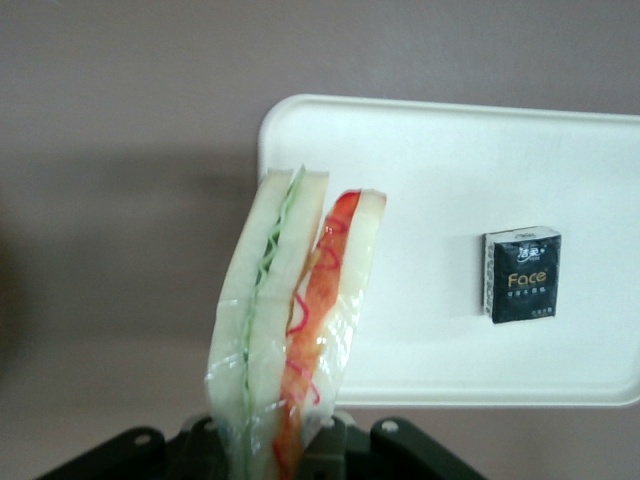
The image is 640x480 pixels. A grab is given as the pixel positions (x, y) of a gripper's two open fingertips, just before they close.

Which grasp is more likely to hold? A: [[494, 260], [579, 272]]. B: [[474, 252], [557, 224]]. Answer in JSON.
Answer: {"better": "B", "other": "finger_hits_object"}

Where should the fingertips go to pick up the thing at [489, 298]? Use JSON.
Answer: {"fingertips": [[467, 263], [563, 241]]}

